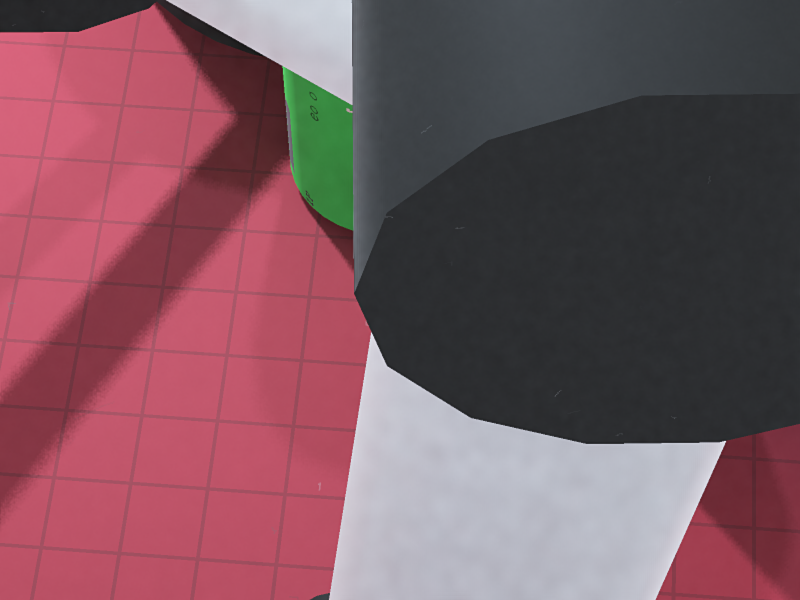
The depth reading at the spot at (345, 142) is 86 cm.
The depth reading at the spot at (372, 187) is 30 cm.
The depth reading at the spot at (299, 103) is 87 cm.
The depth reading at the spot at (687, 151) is 28 cm.
